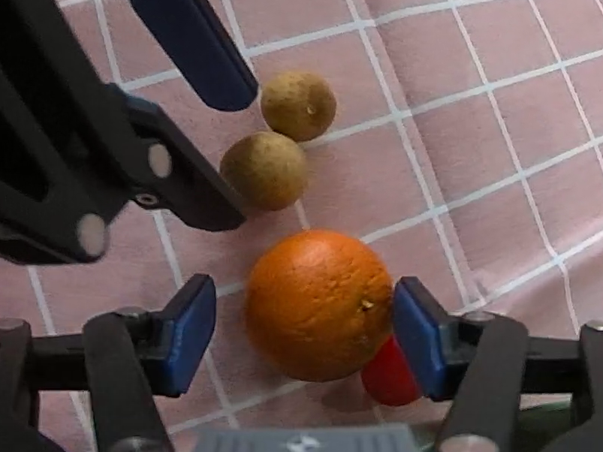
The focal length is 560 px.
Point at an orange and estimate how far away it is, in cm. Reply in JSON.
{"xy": [320, 303], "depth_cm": 14.6}
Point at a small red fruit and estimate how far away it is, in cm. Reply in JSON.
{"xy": [389, 372], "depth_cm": 16.2}
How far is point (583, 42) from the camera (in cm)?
24.2
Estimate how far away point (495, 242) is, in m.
0.206
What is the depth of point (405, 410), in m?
0.179
